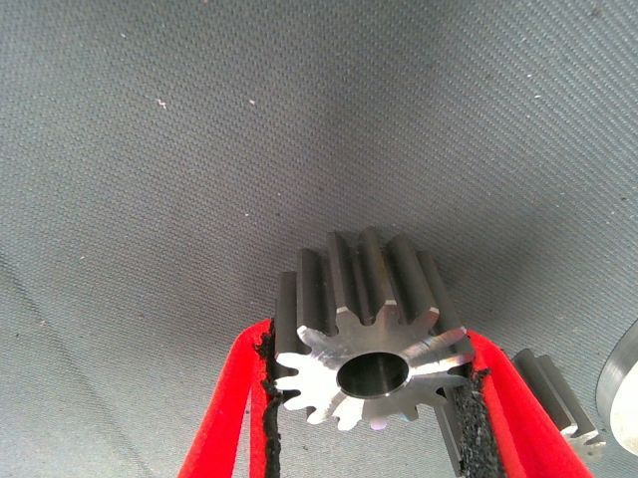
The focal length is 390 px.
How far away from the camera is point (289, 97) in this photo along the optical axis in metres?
0.070

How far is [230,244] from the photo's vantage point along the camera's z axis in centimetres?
8.7

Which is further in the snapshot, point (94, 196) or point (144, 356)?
point (144, 356)

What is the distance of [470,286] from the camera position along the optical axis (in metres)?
0.101

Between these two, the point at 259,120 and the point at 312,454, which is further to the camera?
the point at 312,454

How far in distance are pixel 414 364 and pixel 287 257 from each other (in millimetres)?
36

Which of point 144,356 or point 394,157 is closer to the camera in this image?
point 394,157

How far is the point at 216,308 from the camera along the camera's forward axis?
9.8 centimetres

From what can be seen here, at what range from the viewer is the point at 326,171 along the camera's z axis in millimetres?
79

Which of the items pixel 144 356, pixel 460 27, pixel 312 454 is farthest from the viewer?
pixel 312 454

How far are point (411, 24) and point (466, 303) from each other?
70 millimetres

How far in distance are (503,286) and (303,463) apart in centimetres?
10.3

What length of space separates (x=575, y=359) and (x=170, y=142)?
5.21 inches

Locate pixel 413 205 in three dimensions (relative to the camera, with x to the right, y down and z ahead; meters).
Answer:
(0.019, -0.008, 0.085)

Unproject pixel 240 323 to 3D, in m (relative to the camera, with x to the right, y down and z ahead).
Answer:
(-0.022, 0.021, 0.102)

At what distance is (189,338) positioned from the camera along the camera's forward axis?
0.103 m

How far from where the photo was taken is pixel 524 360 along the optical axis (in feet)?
0.382

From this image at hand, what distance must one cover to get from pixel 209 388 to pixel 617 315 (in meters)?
0.122

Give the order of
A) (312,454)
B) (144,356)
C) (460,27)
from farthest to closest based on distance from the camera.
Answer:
1. (312,454)
2. (144,356)
3. (460,27)

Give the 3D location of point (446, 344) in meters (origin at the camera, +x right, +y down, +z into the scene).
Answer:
(0.023, 0.020, 0.075)

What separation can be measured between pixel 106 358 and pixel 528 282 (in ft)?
0.380

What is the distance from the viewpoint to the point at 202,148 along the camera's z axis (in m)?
0.074

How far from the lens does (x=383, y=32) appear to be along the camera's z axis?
65 mm
